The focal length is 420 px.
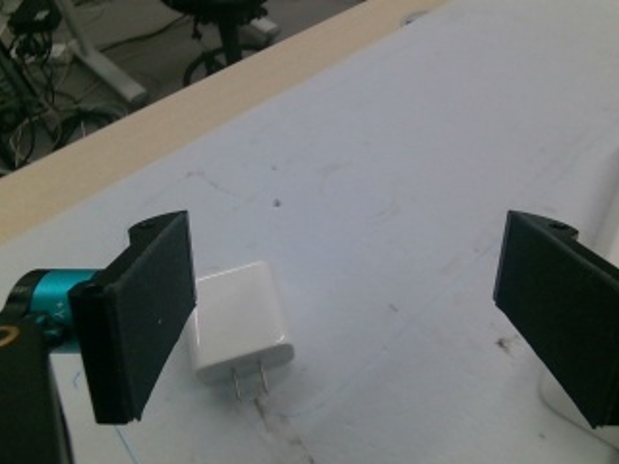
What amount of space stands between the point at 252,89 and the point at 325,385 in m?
0.261

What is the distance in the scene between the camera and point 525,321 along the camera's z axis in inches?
3.76

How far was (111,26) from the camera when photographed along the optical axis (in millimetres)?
1760

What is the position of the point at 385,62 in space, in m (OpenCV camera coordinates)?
(0.067, -0.149, 0.368)

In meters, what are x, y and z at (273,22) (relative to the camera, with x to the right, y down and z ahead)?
(-0.140, -0.814, 1.623)

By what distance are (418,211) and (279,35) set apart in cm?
150.1

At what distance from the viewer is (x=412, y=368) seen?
0.686ft

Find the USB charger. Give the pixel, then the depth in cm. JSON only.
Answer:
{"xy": [242, 323], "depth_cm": 19.5}

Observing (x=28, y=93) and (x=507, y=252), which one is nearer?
(x=507, y=252)

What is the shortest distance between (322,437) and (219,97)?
0.284 m

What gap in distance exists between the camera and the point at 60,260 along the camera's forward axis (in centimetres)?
25.3

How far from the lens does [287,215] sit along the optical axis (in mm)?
269

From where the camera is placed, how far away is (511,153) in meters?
0.297

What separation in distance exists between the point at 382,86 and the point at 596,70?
7.21 inches

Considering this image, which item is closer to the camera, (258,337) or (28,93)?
(258,337)

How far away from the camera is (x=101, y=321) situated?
6.9 cm

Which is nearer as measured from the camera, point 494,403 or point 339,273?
point 494,403

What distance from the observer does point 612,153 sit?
0.294m
